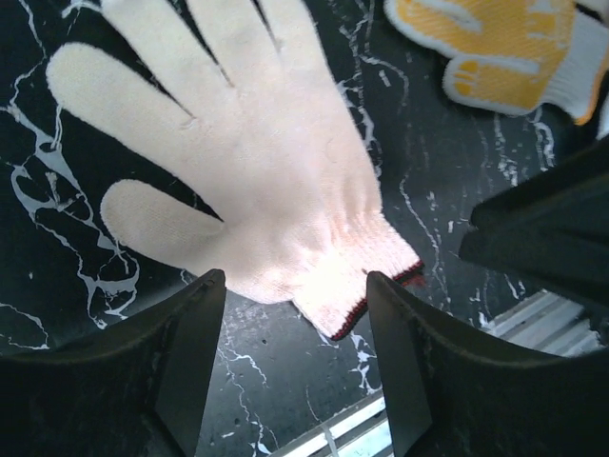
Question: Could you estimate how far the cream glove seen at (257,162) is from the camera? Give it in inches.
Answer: 7.6 inches

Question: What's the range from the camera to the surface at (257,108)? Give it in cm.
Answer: 19.4 centimeters

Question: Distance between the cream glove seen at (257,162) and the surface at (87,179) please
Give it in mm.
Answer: 80 millimeters

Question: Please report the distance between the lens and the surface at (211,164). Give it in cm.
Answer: 18.4 centimeters

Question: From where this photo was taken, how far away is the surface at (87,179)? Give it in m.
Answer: 0.170 meters

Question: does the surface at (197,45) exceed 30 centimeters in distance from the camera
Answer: No

